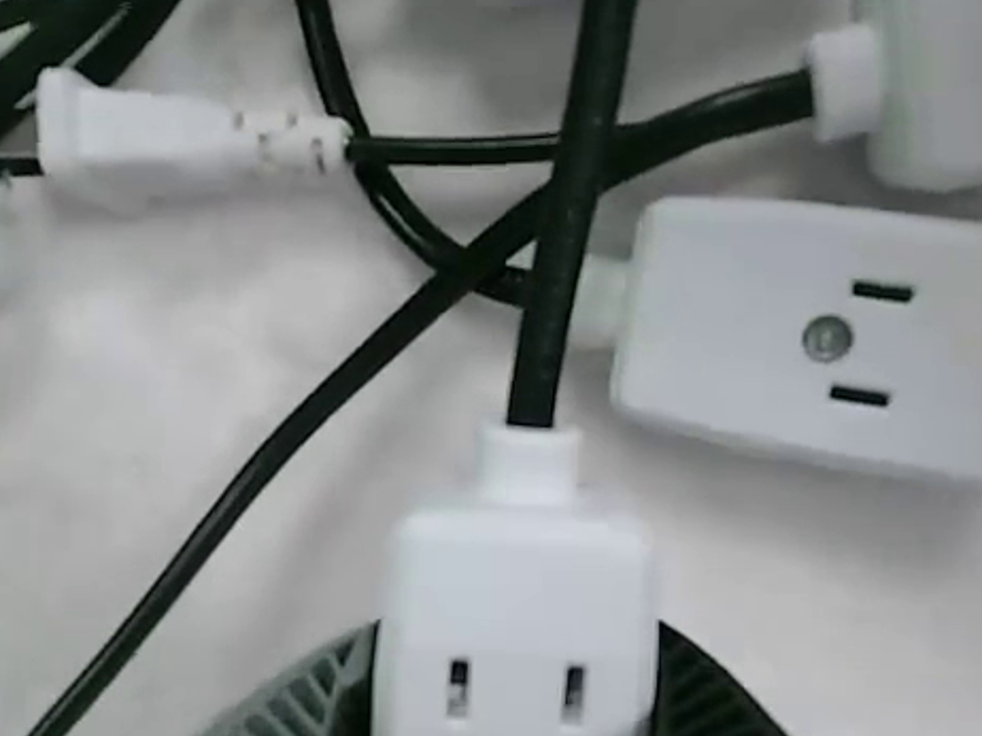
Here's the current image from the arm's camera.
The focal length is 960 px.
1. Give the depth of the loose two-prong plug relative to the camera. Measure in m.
0.129 m.
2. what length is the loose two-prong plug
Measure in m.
0.038 m.
